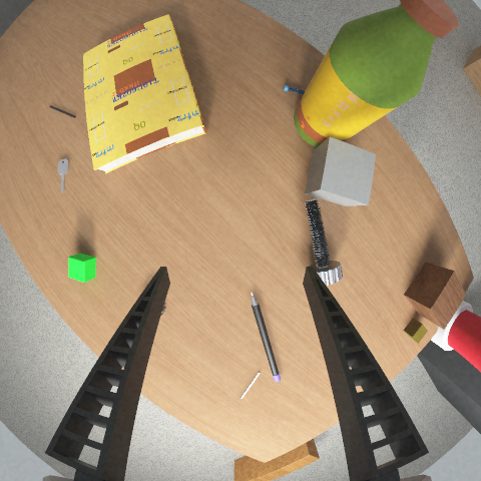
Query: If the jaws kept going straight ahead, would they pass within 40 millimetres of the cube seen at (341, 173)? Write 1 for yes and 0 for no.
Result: 0
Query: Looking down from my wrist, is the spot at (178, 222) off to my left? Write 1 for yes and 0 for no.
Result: 1
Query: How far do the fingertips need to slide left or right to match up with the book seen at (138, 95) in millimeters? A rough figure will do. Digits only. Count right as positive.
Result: -106
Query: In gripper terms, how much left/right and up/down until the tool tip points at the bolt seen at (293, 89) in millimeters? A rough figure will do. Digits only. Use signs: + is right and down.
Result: (65, -124)
